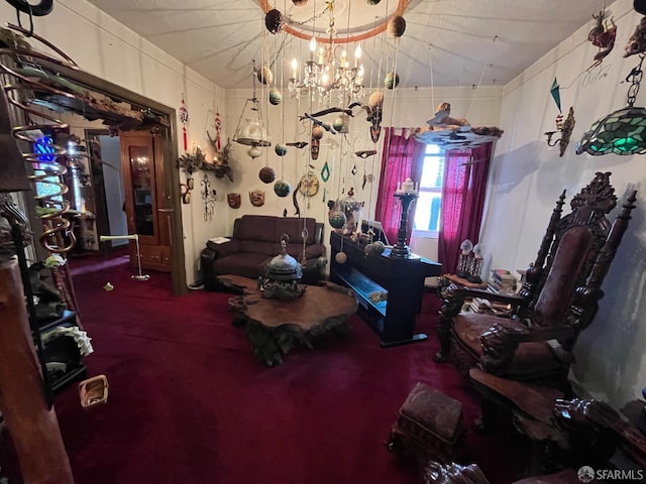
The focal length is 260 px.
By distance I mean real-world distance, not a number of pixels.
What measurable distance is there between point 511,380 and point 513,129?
111 inches

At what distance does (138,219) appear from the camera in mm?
4344

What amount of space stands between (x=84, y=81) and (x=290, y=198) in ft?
8.33

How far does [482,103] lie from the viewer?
3.40 m

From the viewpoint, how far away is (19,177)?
22.8 inches

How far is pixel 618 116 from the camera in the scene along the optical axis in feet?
4.01

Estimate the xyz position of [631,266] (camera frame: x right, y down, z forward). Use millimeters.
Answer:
(1908, 153, 1614)

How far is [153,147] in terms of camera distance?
13.2ft

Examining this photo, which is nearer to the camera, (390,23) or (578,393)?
(390,23)

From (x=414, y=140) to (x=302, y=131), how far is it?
163 centimetres

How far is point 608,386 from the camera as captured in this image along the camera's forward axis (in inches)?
66.5

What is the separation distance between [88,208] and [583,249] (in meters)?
7.15

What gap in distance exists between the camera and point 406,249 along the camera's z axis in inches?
95.1

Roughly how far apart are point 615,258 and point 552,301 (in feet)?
1.50

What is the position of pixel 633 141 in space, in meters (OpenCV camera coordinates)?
(1.41, -0.46, 1.19)

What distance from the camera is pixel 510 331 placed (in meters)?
1.48

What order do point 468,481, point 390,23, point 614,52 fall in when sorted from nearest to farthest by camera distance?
point 468,481, point 390,23, point 614,52

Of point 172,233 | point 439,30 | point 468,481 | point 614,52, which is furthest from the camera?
point 172,233

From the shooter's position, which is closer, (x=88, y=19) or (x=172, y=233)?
(x=88, y=19)

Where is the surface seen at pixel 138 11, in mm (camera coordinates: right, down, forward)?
(-1533, -1920, 2172)

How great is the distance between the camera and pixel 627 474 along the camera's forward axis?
90 centimetres

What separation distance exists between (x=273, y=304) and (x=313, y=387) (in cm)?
75

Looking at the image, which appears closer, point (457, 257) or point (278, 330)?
point (278, 330)
